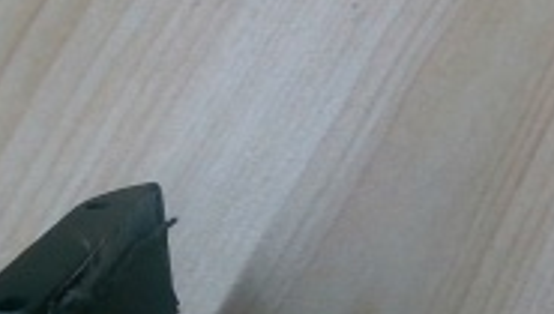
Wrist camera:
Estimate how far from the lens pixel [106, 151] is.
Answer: Roughly 0.132 metres.
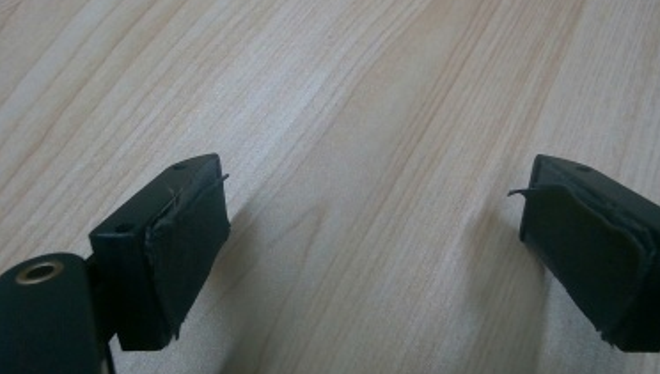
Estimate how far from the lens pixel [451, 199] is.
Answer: Roughly 0.107 metres.
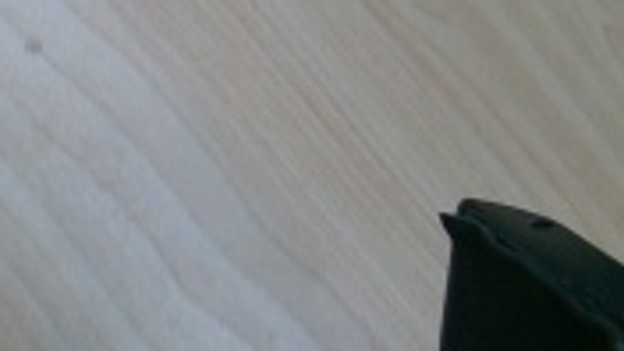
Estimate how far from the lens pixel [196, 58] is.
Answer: Roughly 0.205 metres.
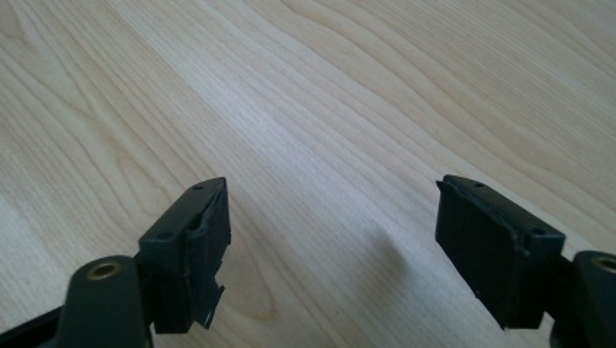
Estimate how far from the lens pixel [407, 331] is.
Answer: Roughly 0.106 metres.
